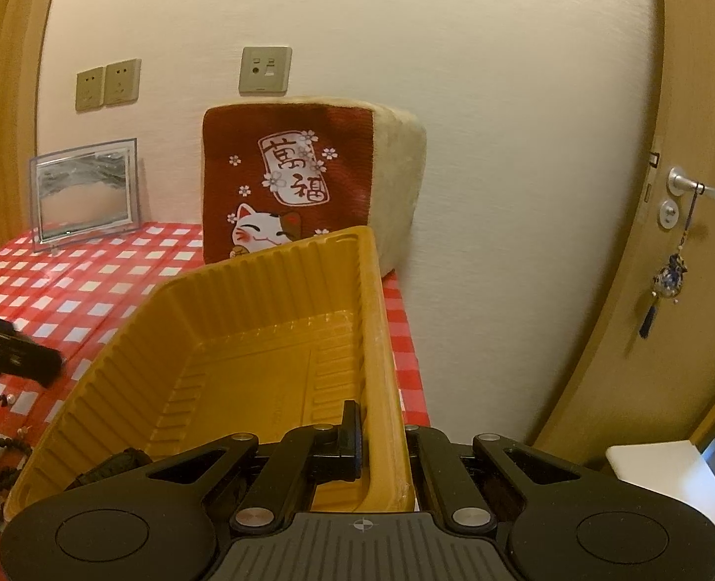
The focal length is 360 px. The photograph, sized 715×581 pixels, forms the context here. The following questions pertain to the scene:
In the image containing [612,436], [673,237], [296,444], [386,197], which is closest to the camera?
[296,444]

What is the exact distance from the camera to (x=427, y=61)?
532 mm

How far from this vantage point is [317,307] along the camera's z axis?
0.971 ft

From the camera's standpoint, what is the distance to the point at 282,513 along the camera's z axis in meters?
0.06

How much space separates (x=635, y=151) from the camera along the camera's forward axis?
57.0cm

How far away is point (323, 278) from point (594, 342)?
1.993 ft

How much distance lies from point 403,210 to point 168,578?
0.45 metres

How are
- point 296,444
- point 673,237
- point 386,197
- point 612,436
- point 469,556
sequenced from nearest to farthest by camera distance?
point 469,556, point 296,444, point 386,197, point 673,237, point 612,436

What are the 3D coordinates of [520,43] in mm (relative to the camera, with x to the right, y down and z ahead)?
(284, -447, 504)

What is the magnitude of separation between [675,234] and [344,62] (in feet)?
2.14

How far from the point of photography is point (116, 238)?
0.56 metres

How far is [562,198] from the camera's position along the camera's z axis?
62.8 cm

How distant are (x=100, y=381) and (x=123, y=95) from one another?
626 millimetres

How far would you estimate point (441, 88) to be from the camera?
21.77 inches

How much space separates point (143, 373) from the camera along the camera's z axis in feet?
0.74

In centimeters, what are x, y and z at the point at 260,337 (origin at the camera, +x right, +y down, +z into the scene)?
(-7.9, 3.8, 29.1)

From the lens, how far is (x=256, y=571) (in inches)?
1.55

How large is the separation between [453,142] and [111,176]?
1.987 feet

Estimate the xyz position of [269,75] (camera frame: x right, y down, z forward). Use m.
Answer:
(-0.148, -0.367, 0.540)

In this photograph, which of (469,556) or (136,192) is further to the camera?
(136,192)

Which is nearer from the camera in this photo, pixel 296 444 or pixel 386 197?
pixel 296 444

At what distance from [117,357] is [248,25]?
580 mm

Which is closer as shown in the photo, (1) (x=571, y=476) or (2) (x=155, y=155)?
(1) (x=571, y=476)
